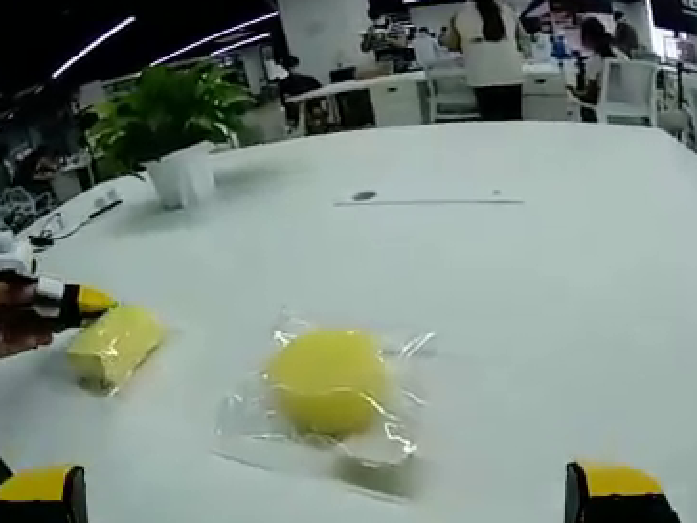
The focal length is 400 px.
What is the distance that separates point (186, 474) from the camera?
24.4 centimetres

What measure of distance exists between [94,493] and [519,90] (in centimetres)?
291.0

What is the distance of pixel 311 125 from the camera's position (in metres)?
4.113

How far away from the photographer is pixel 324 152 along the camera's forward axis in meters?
1.025

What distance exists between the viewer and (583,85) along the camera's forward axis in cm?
239.5

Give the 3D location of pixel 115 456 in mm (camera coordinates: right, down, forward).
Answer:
(-190, 158, 263)

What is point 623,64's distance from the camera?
1823 mm

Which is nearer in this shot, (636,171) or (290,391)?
(290,391)

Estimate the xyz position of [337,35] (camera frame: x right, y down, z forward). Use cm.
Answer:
(-10.6, -313.5, 496.4)

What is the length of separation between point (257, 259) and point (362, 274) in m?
0.164

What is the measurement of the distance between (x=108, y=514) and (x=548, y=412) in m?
0.323

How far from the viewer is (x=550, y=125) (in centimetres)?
92.5

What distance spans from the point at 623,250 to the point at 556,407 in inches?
9.94

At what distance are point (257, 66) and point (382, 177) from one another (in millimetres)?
5353

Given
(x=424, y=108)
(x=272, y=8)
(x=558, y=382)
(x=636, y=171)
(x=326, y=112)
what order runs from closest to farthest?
(x=558, y=382), (x=636, y=171), (x=424, y=108), (x=326, y=112), (x=272, y=8)

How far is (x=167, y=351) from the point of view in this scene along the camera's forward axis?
384 millimetres

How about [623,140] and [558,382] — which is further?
[623,140]

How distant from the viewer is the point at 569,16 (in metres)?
2.352

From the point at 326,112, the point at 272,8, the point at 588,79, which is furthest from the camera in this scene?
the point at 272,8

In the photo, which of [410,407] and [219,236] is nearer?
[410,407]

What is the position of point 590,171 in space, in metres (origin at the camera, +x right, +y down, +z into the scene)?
(0.423, -0.164, 0.603)

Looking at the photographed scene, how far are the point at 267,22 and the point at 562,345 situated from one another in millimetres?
6149

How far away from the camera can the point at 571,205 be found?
501mm
